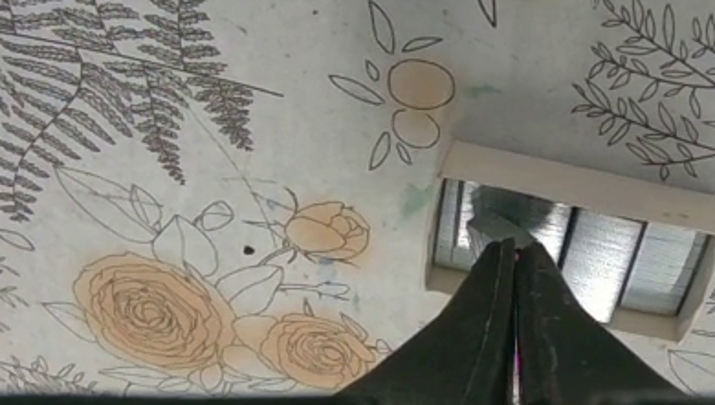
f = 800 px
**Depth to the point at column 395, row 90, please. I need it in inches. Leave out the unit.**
6.0

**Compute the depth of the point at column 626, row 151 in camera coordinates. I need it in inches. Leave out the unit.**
5.8

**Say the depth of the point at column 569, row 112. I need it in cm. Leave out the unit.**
14.5

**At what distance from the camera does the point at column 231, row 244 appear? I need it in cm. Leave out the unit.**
18.9

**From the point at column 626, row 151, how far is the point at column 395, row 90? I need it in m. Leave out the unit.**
0.046

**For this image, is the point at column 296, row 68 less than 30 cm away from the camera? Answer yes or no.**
Yes

